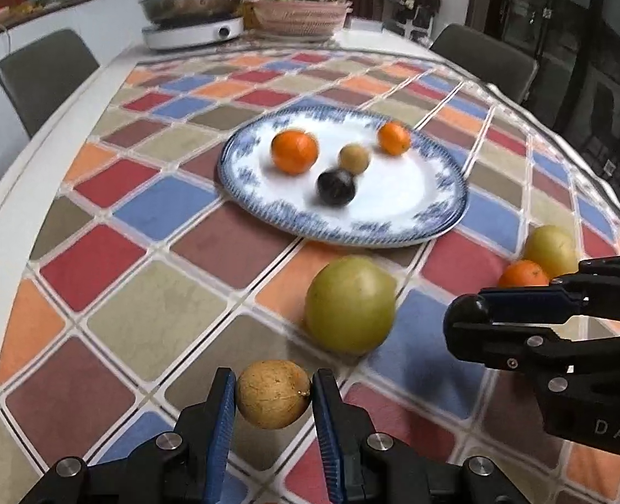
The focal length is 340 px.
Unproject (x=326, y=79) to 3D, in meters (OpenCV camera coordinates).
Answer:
(0.032, -0.271, 0.484)

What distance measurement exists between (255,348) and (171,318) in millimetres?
53

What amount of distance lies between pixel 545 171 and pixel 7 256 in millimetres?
611

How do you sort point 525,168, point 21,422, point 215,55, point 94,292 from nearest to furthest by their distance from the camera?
point 21,422
point 94,292
point 525,168
point 215,55

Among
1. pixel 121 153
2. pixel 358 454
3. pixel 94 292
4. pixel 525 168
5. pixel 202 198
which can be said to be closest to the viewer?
pixel 358 454

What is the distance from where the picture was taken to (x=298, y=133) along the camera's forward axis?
0.268m

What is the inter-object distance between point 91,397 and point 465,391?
0.208 meters

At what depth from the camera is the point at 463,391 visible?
16.4cm

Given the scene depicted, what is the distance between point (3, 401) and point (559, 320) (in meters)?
0.310

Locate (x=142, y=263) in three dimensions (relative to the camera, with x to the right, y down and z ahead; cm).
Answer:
(-11.2, 0.6, 20.9)

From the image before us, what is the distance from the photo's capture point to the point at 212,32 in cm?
61.6

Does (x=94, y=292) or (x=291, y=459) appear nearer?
(x=291, y=459)

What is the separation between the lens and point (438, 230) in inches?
9.13

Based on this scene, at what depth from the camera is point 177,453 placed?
0.208ft

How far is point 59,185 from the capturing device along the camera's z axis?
27.2cm

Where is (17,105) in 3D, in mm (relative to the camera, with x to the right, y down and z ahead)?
(-618, -354, 484)

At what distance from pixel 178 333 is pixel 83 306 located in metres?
0.074

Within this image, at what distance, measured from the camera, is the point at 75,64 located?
25.93 inches

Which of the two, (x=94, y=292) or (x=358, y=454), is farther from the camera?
(x=94, y=292)

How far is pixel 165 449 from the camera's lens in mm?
64

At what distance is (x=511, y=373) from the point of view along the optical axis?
173 millimetres

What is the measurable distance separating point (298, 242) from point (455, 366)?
0.129 m
